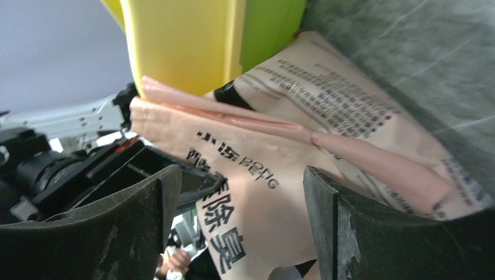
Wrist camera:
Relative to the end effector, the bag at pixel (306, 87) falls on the right.
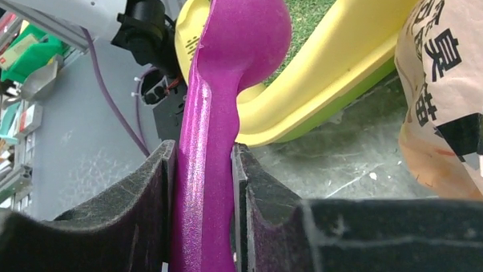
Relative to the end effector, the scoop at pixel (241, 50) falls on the right.
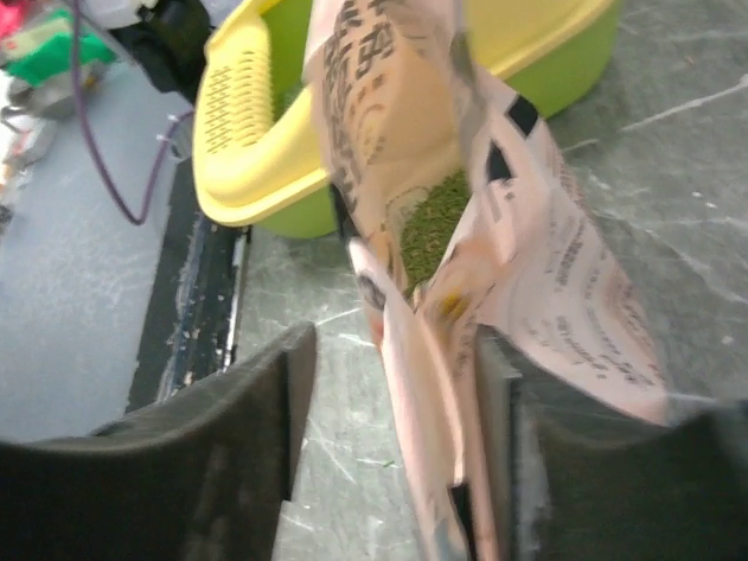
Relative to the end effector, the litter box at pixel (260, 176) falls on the left.
